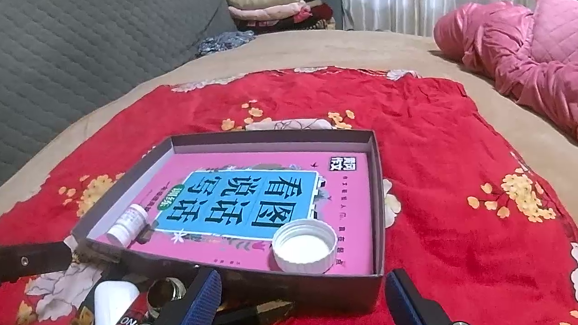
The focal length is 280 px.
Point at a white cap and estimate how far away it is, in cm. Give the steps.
Location: (305, 245)
Edges: (272, 243), (336, 247)
Size in the image = sqrt((336 - 272)**2 + (247 - 243)**2) = 64 px
Actual size ~ 5.1 cm
Distance = focal length * actual size / size in the image = 280 * 5.1 / 64 = 22.3 cm
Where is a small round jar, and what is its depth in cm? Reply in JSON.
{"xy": [166, 291], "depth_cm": 17.8}
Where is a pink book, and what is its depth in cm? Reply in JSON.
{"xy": [245, 199], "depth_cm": 29.2}
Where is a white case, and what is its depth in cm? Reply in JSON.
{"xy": [114, 303], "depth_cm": 18.2}
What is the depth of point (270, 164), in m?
0.348
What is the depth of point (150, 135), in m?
0.463
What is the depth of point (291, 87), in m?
0.544
